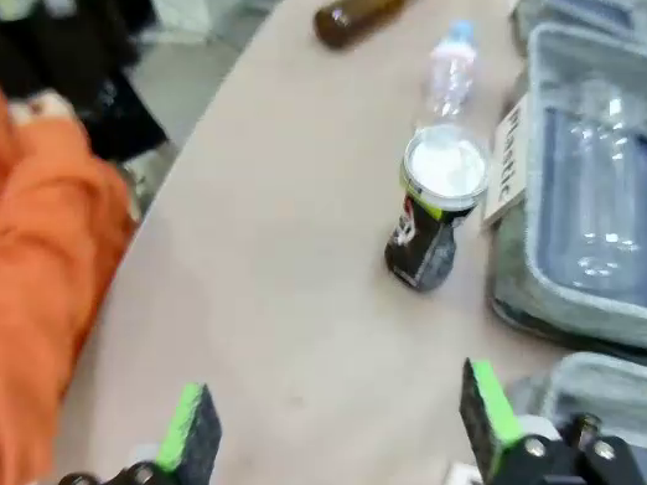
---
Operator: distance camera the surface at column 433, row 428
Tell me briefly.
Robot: Somewhere near 0.303m.
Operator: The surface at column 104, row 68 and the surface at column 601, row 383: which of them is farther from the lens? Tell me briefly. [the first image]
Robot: Probably the surface at column 104, row 68.
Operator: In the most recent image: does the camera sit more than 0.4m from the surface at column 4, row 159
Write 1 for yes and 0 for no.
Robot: 0
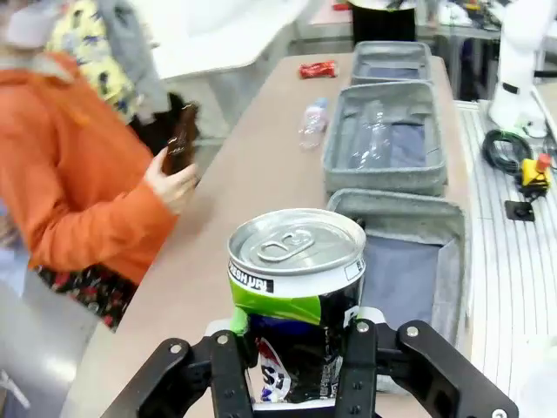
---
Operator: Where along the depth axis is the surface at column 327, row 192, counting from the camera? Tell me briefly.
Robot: It's about 0.592m away.
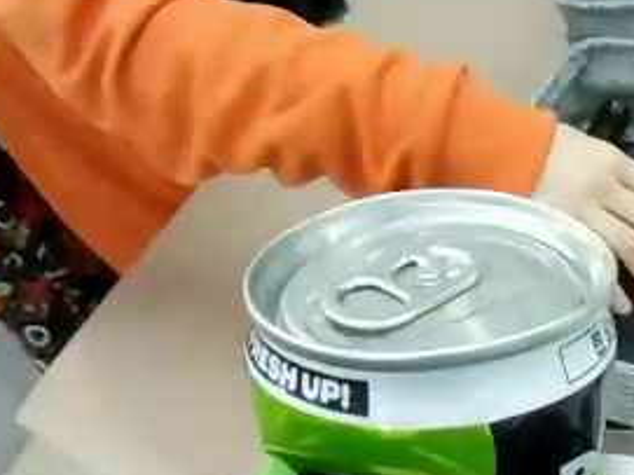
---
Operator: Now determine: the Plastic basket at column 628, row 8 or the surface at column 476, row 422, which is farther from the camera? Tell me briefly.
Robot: The more distant is the Plastic basket at column 628, row 8.
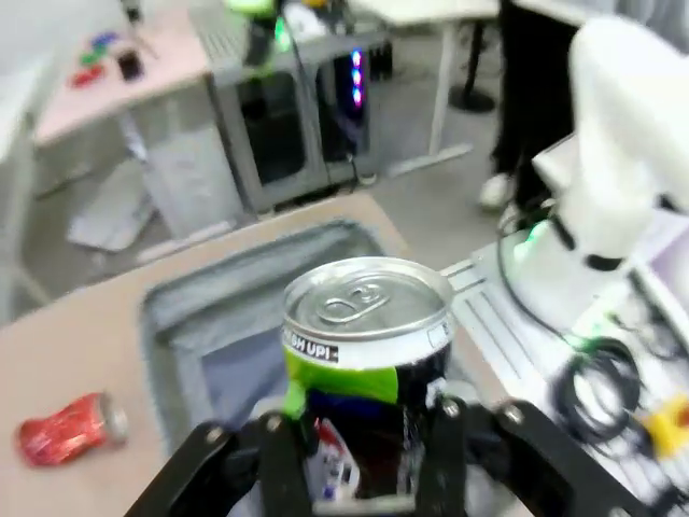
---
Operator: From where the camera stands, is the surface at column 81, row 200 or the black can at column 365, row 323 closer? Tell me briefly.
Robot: It looks like the black can at column 365, row 323 is nearer.
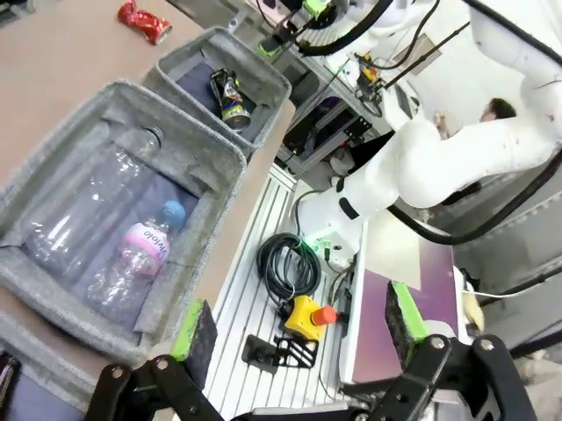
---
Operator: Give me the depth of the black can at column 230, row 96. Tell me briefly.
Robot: 0.561m or so.
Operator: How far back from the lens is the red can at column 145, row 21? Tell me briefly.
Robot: It's about 0.523m away.
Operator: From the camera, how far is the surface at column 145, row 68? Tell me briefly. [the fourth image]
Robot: Its depth is about 1.116m.
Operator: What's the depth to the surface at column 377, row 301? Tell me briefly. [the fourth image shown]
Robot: The surface at column 377, row 301 sits about 0.118m away.
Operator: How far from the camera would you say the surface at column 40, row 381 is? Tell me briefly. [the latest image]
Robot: 0.225m, roughly.
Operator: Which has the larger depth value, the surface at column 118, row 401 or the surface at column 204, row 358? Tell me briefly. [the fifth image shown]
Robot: The more distant is the surface at column 204, row 358.
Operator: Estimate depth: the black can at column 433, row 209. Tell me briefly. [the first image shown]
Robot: Roughly 0.257m.
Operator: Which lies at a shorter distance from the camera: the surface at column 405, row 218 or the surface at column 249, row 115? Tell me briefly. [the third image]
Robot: The surface at column 405, row 218 is closer.
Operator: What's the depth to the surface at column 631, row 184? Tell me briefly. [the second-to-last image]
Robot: It's about 0.311m away.
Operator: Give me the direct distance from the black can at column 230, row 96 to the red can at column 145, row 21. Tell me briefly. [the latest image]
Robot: They're about 0.255m apart.
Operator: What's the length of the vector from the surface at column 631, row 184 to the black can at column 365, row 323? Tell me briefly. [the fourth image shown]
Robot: The distance is about 0.360m.
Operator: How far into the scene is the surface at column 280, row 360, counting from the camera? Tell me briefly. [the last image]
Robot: About 0.599m from the camera.
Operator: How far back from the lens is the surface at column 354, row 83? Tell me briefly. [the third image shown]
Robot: Roughly 0.492m.
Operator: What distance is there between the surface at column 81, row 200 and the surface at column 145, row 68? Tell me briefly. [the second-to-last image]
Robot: Around 1.148m.
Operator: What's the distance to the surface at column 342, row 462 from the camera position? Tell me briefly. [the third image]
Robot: Roughly 0.108m.
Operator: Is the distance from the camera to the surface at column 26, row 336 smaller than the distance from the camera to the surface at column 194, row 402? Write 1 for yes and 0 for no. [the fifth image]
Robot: 0
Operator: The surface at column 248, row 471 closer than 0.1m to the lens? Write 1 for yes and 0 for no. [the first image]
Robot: 0
